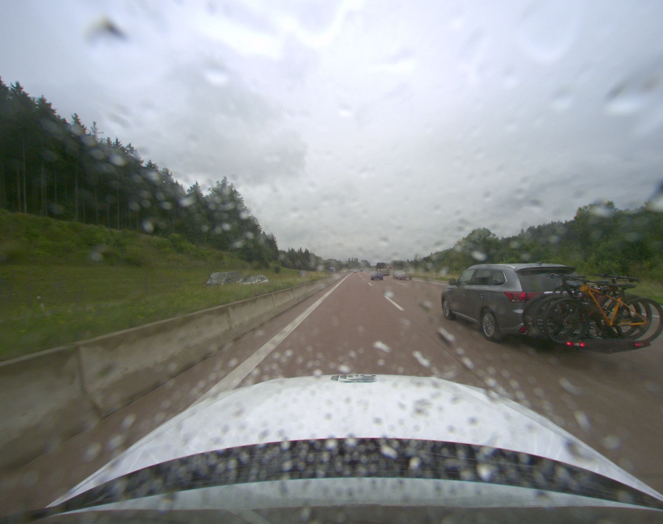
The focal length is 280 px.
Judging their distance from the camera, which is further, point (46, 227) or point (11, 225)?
point (46, 227)

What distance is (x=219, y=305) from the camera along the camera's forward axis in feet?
22.2

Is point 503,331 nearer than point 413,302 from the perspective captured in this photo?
Yes

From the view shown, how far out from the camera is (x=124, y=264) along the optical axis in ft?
135

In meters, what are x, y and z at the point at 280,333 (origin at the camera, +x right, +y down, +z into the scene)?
(-1.23, 1.76, 6.97)

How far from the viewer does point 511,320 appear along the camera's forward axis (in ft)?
16.0

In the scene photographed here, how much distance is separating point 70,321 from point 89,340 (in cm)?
39

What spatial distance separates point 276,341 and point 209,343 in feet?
4.65

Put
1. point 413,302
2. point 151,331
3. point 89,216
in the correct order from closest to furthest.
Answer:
point 151,331, point 413,302, point 89,216

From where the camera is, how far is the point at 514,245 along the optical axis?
210 feet

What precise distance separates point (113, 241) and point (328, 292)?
48361mm

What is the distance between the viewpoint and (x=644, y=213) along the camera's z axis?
4618cm

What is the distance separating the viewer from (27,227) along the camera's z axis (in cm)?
3711

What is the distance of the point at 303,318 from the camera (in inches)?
359

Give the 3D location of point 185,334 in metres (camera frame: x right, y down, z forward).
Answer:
(-2.46, 1.22, 4.88)

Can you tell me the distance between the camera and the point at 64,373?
2922 mm

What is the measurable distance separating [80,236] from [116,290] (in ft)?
65.8

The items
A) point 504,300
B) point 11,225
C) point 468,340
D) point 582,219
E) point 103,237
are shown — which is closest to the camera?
point 504,300

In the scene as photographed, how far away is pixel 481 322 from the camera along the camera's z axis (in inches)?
236

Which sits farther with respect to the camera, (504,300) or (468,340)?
(468,340)

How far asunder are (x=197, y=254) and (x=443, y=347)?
69469mm

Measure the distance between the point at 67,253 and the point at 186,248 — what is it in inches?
1430

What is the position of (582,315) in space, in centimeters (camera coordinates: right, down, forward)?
(332, 70, 342)
